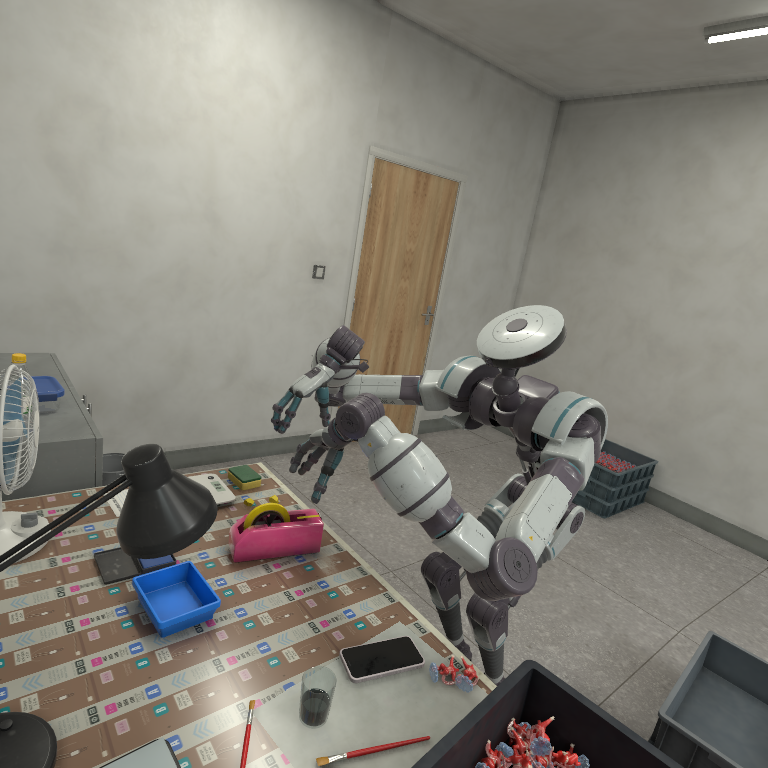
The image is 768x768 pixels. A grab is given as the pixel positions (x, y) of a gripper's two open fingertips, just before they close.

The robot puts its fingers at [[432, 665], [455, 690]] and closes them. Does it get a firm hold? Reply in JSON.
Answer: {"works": true}

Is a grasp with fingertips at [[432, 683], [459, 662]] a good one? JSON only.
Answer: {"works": false, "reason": "blocked"}

